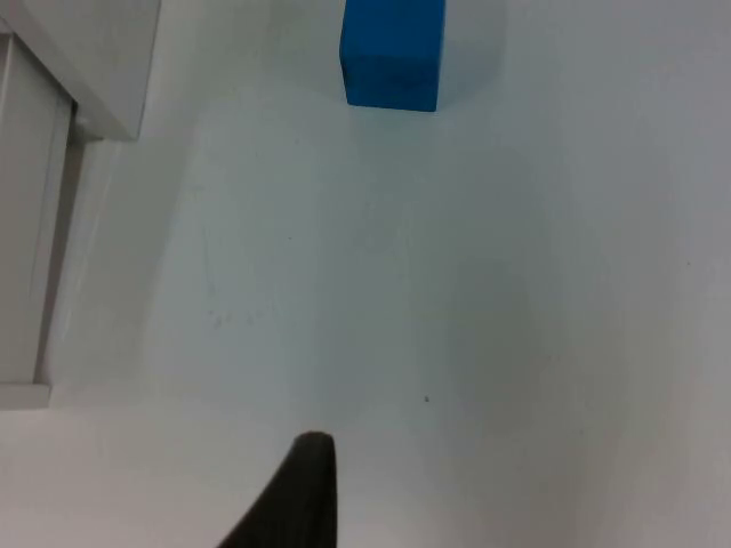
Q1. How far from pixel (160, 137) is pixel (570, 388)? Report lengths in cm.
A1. 25.5 cm.

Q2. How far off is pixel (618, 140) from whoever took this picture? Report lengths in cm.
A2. 36.9 cm.

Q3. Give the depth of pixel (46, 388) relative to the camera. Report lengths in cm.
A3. 35.3 cm.

